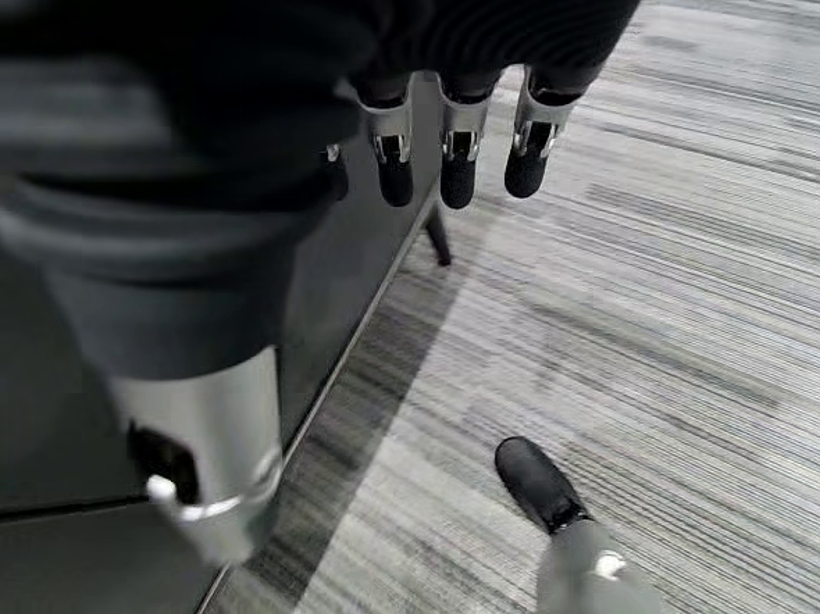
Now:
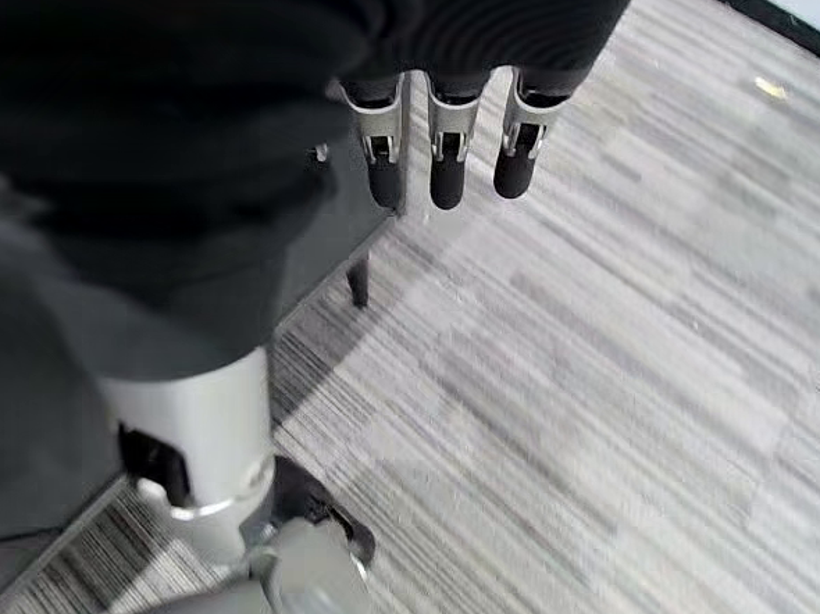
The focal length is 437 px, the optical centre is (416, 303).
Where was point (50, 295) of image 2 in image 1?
on the gripper
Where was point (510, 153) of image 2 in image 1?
on the gripper
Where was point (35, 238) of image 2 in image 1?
on the gripper
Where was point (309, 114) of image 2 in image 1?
on the gripper
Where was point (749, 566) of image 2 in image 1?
out of view
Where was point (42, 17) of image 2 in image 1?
on the gripper
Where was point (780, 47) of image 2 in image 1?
out of view
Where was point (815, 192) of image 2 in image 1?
out of view
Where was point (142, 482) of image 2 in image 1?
on the gripper
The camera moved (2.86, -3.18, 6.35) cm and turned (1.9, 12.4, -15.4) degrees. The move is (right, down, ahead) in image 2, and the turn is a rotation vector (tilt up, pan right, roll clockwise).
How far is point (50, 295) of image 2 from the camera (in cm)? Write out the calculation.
Match in image 1: it moves with the camera, so can't triangulate
Depth ≈ 7.0 cm
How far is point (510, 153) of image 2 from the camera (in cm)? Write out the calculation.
Match in image 1: it moves with the camera, so can't triangulate
Depth ≈ 16.3 cm
